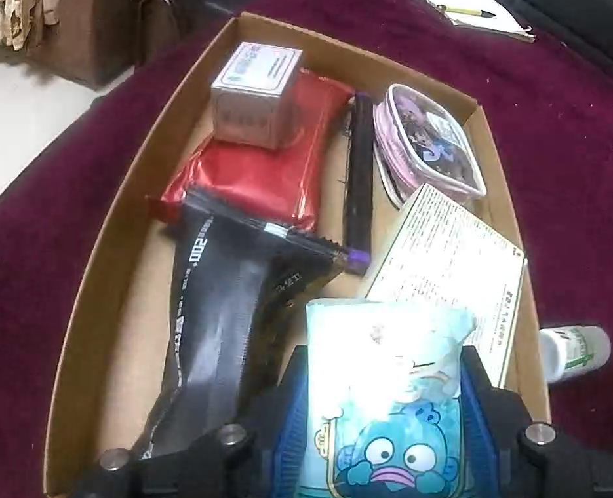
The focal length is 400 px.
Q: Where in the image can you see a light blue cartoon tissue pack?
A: (387, 419)
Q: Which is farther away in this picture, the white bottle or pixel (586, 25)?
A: pixel (586, 25)
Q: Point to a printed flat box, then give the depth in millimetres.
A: (453, 268), 172mm
